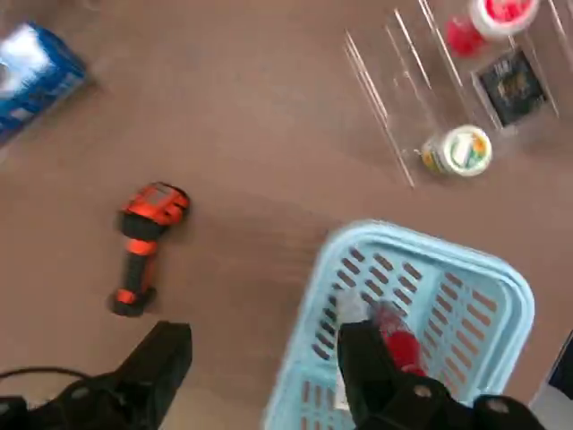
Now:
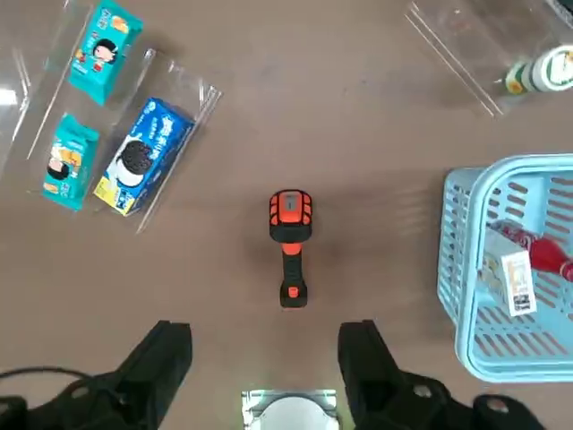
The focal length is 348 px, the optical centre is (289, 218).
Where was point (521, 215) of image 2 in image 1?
[408, 303]
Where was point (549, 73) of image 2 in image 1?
[452, 150]
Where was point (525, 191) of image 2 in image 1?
[419, 277]
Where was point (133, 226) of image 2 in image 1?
out of view
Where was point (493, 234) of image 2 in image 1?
[361, 309]
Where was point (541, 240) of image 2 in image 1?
[403, 333]
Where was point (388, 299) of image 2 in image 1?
[240, 345]
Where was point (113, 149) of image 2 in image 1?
out of view
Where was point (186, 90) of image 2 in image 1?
[95, 39]
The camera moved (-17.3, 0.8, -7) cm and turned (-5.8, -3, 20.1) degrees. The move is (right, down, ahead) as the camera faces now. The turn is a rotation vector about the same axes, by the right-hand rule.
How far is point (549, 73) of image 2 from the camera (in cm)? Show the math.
Match in image 1: (452, 150)
Lens distortion: small
Without the rotation = (452, 150) rotated by (5.8, 3, -20.1) degrees = (438, 52)
Parallax in x = 438 - 549 = -111 px
Pixels from centre = 438 - 289 = 149 px
Depth = (focal length × move right - pixels from centre × move ahead) / parallax = (348 × (-17.3) - 149 × (-7)) / (-111) = (-6020.4 - (-1043)) / (-111) = -4977.4 / (-111) = 44.8 cm
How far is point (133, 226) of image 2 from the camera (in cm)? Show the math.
Match in image 1: out of view, so can't triangulate
Estimated depth ≈ 63.4 cm
